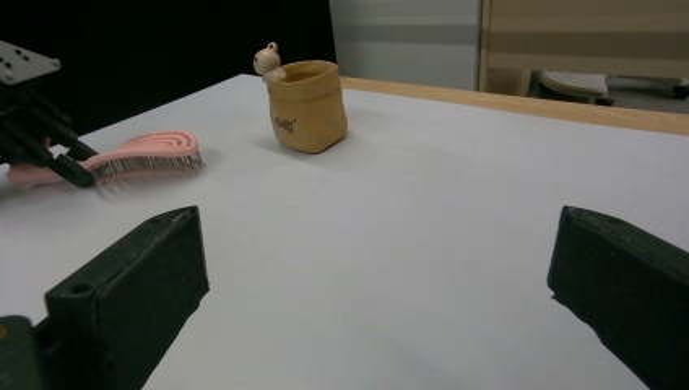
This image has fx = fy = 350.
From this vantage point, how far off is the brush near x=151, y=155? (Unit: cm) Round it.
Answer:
36 cm
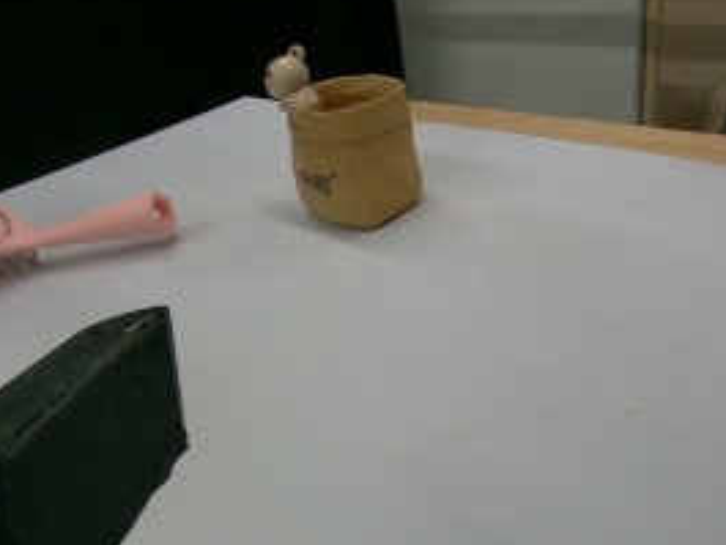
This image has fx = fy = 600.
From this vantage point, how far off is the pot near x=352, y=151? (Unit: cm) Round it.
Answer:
35 cm
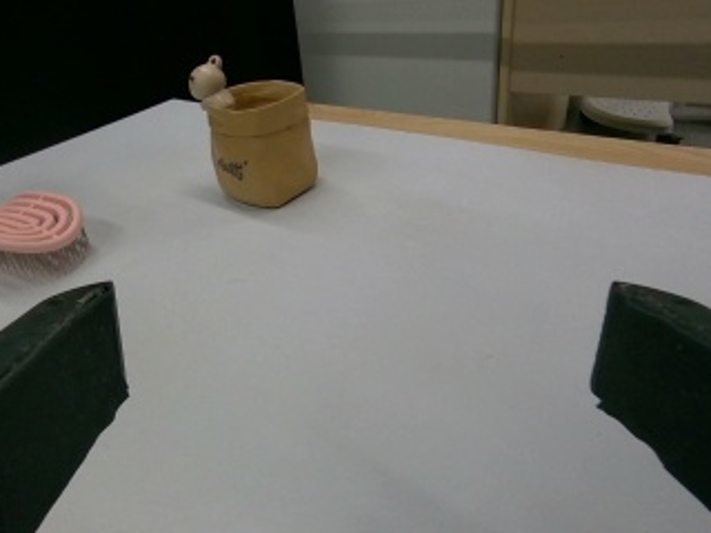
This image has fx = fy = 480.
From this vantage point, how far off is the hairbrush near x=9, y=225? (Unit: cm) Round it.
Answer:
33 cm
